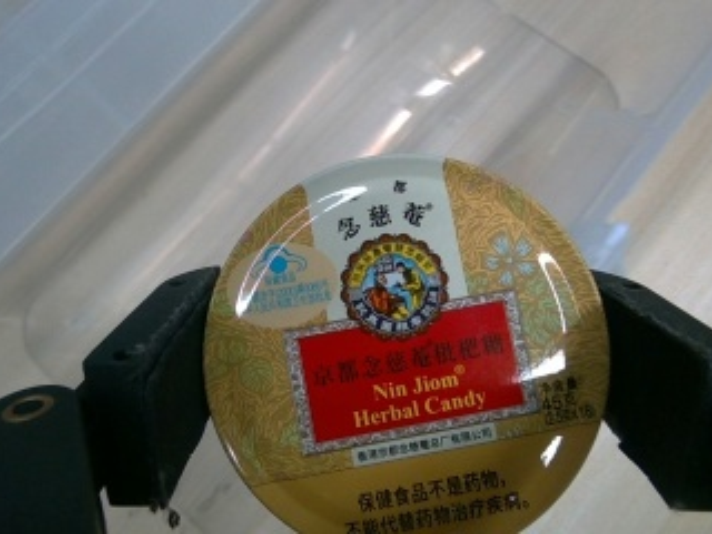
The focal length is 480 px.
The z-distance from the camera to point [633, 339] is 81 millimeters.
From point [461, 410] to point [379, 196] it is 38 millimeters.
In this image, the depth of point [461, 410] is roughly 79 millimeters.
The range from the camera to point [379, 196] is 82 millimeters.
